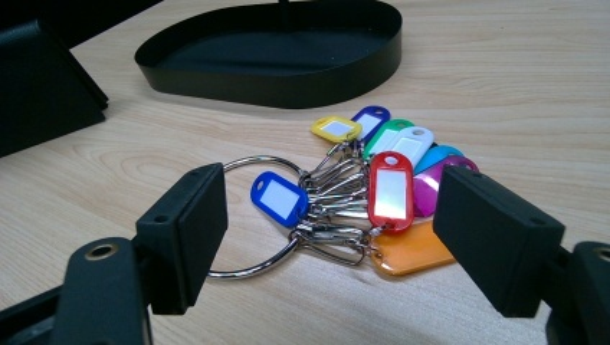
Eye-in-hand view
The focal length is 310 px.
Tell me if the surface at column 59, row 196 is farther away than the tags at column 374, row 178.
yep
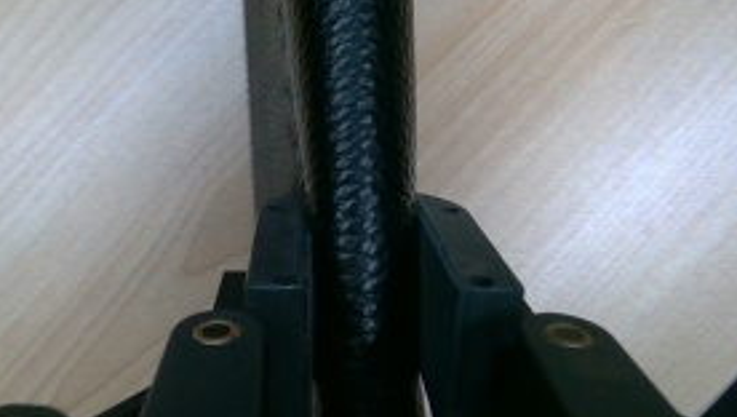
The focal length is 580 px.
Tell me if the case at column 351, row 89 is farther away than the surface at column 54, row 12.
nope
